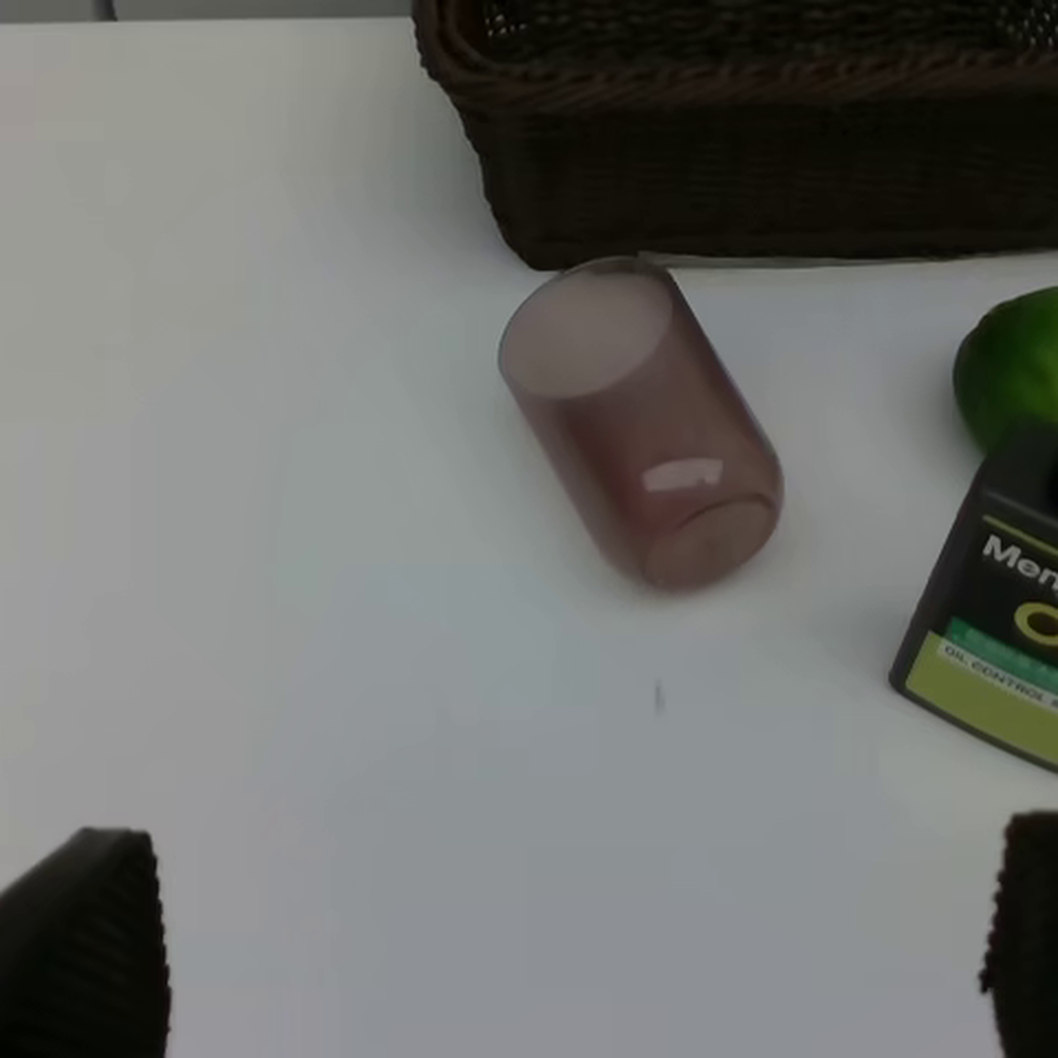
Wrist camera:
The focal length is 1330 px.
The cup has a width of 6 centimeters.
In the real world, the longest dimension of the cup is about 11 centimeters.
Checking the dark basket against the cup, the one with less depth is the cup.
